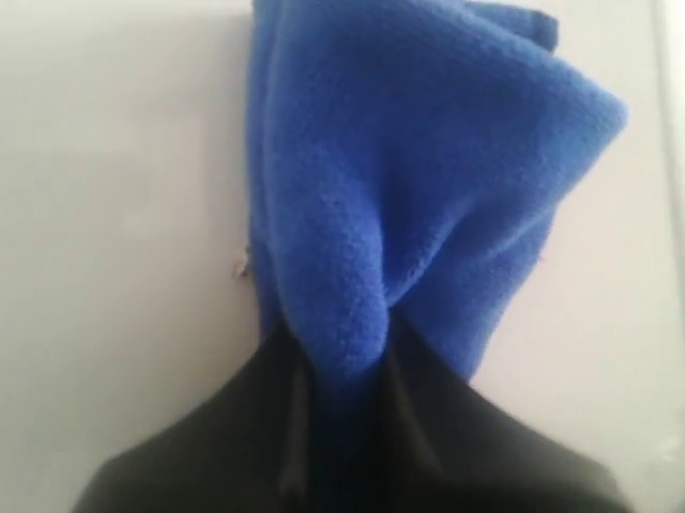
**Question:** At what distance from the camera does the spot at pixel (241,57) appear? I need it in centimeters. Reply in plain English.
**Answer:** The spot at pixel (241,57) appears at a camera distance of 13.6cm.

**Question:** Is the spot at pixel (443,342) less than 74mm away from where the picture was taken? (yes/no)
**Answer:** No

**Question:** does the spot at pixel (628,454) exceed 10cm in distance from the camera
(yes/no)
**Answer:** Yes

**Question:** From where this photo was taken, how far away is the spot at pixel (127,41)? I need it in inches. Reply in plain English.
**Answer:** The spot at pixel (127,41) lies at roughly 5.0in from the camera.

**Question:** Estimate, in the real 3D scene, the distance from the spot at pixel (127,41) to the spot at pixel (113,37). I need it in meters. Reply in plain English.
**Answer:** Straight-line distance, the spot at pixel (127,41) to the spot at pixel (113,37): 0.003m.

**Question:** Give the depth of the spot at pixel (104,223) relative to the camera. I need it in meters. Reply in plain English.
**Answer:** The spot at pixel (104,223) appears at a camera distance of 0.124m.

